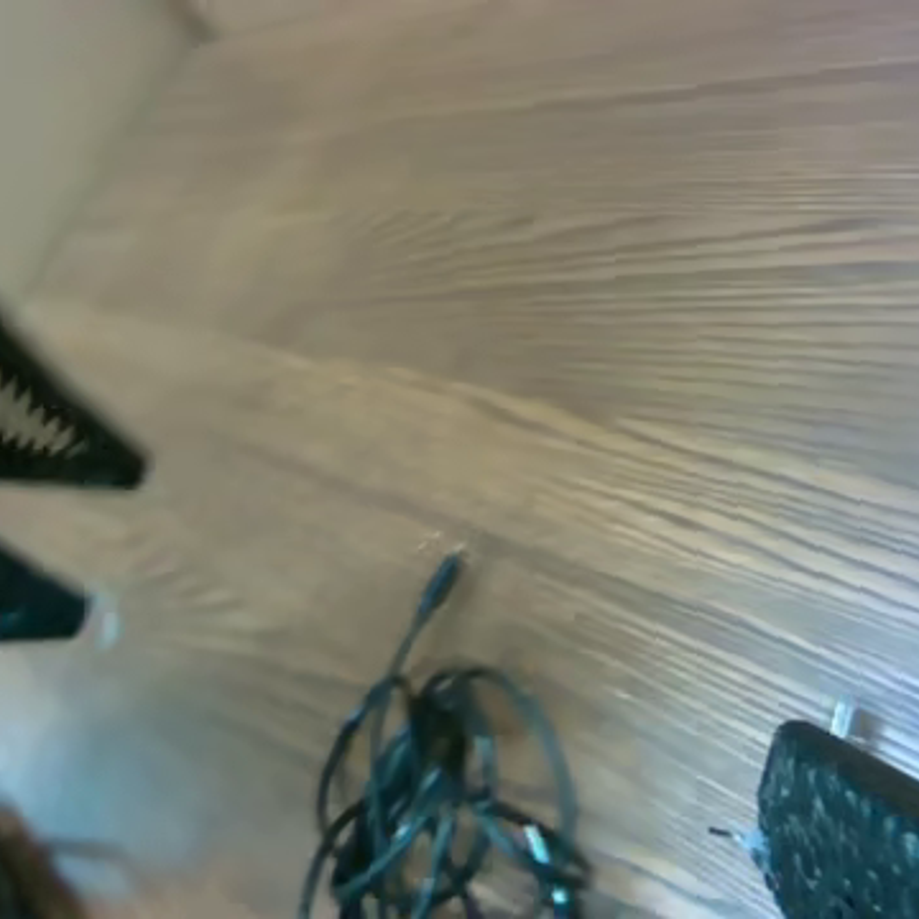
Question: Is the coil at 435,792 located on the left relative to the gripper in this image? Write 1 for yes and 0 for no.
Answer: 0

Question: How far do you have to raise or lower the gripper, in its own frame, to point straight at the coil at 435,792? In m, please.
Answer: 0.206 meters down

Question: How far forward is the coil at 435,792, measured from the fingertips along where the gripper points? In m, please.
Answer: 0.189 meters

